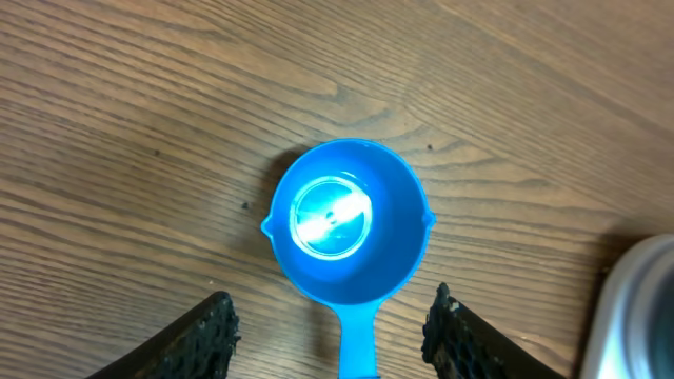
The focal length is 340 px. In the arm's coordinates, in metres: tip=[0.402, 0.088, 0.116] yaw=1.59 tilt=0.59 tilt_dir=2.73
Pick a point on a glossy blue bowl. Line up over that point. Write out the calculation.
Glossy blue bowl: at (348, 224)
Spot straight below the gripper: (292, 267)
Gap right in the image ≈ 0.038 m
Gap up in the image ≈ 0.021 m
Image right, in the arm's axes = (cos(yaw), sin(yaw)) = (cos(1.59), sin(1.59)) = (-0.019, 1.000)
Image up, in the arm's axes = (-sin(yaw), cos(yaw)) = (-1.000, -0.019)
Move = gap right * image right + gap up * image up = 0.038 * (-0.019, 1.000) + 0.021 * (-1.000, -0.019) = (-0.022, 0.038) m
Goal = tip + move = (0.402, 0.088) + (-0.022, 0.038) = (0.380, 0.126) m
Distance to move = sqrt((-0.022)^2 + 0.038^2) = 0.044 m
Lined up already (within 0.02 m)? 0.044 >= 0.02, so no
